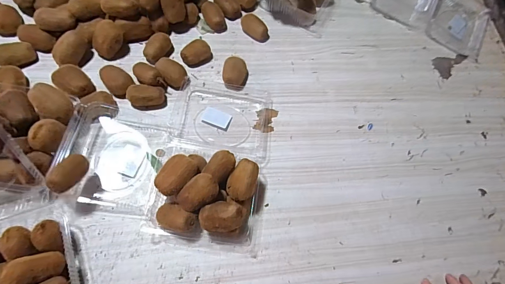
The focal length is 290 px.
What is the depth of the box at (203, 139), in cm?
58.6
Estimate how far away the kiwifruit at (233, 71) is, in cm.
67.7
